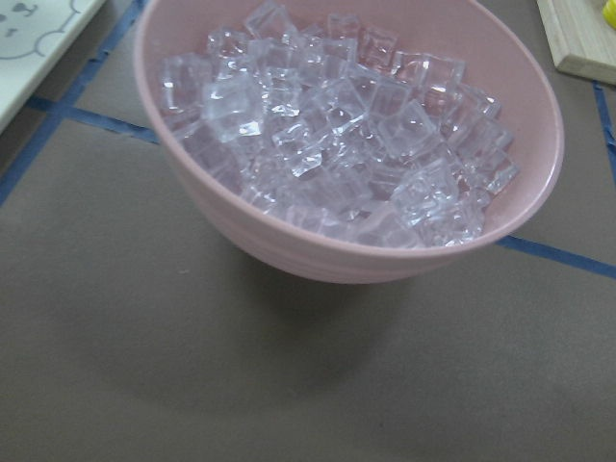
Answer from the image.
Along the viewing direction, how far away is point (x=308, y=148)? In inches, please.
9.1 inches
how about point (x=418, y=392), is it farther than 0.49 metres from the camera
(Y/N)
N
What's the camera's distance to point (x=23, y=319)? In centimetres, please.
21.2 centimetres
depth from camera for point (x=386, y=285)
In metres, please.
0.261 metres
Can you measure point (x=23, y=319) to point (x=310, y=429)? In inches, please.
5.8 inches
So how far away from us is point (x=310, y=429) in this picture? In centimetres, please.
21.3 centimetres
